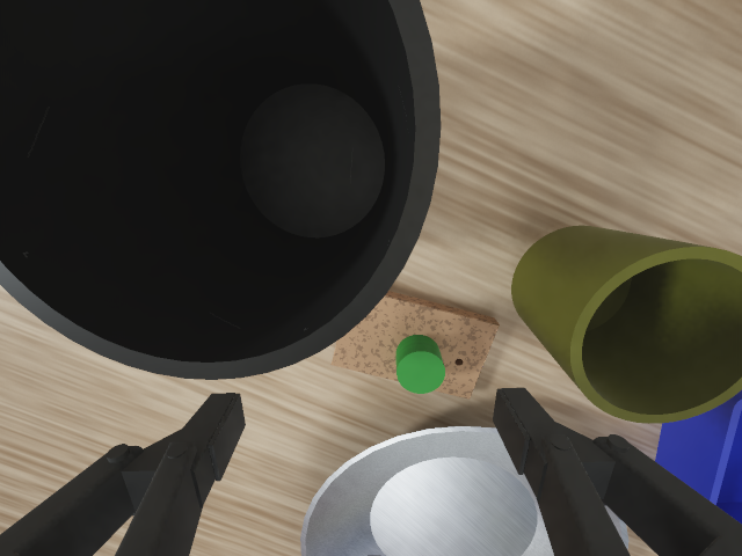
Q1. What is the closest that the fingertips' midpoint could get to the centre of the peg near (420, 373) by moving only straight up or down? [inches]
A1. 1

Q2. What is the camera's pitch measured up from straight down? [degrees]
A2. 17

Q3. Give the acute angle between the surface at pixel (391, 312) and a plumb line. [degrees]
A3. 90

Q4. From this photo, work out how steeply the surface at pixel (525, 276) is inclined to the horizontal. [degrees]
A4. 88

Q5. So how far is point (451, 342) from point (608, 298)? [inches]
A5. 3

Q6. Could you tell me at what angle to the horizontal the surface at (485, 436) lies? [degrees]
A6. 31

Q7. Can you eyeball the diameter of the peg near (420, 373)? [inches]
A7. 1

